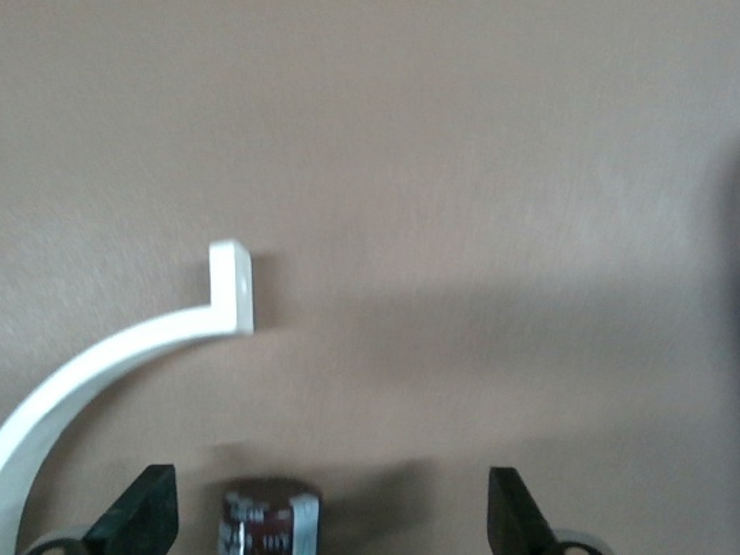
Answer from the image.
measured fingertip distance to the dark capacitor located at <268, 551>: 3 cm.
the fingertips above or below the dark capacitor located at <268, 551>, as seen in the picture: Above.
